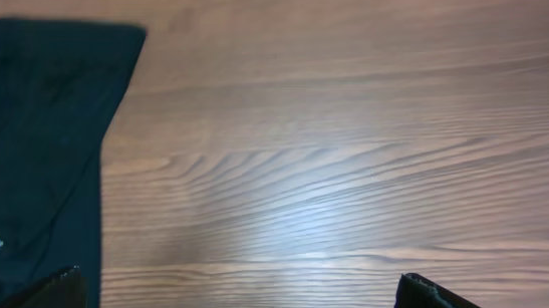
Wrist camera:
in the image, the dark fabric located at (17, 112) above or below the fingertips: above
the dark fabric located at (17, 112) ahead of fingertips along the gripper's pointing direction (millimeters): 303
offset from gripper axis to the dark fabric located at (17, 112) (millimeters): left by 269, down by 36
